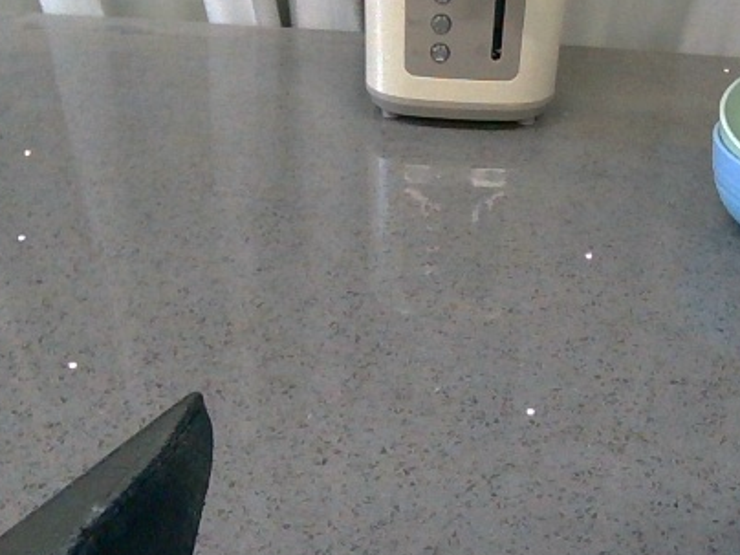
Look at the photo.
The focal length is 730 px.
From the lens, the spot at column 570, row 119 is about 0.59m away.
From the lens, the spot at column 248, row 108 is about 0.62m away.
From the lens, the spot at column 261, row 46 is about 0.75m away.
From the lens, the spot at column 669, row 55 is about 0.74m away.
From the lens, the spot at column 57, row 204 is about 0.48m away.
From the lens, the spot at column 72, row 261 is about 0.42m away.
